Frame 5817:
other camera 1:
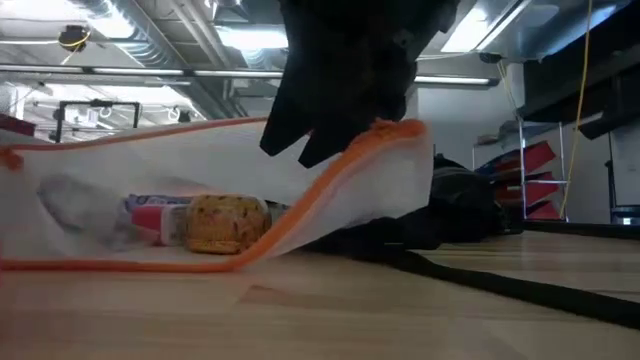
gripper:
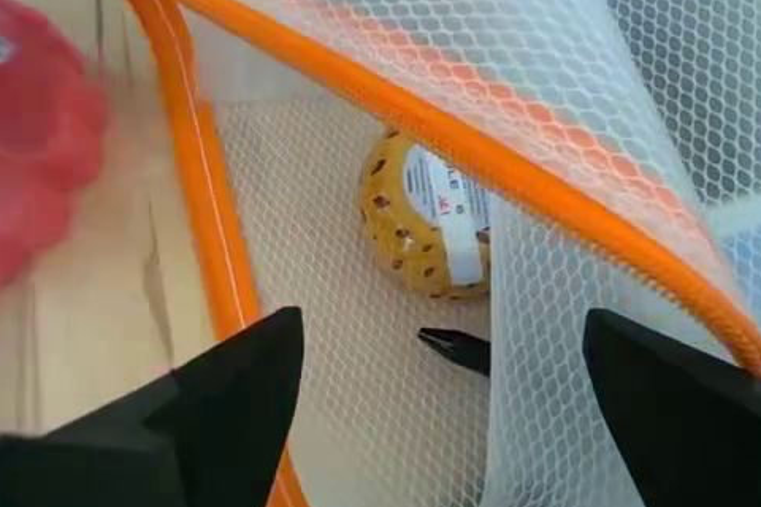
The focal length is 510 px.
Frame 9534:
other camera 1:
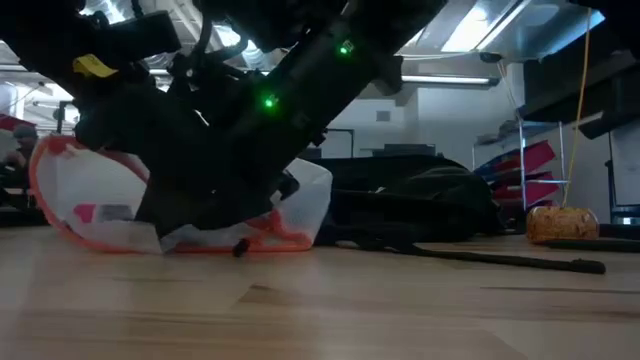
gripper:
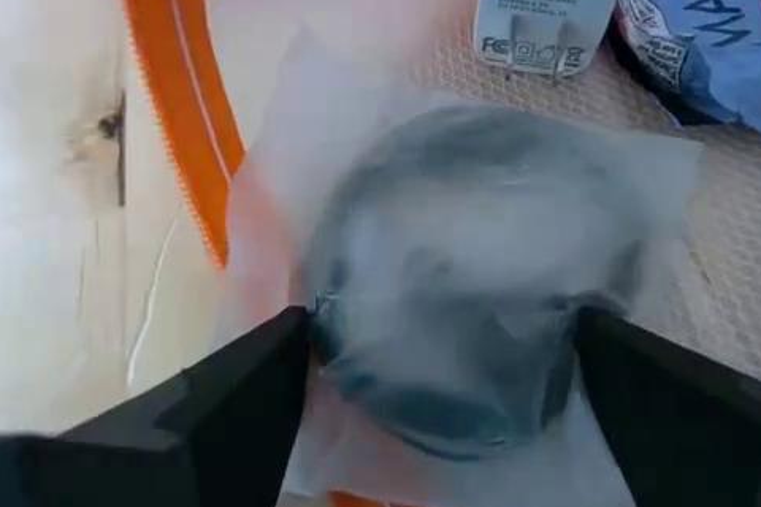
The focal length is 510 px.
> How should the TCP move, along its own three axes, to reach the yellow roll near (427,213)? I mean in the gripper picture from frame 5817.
0.1 inches to the left, then 0.4 inches up, then 2.2 inches forward
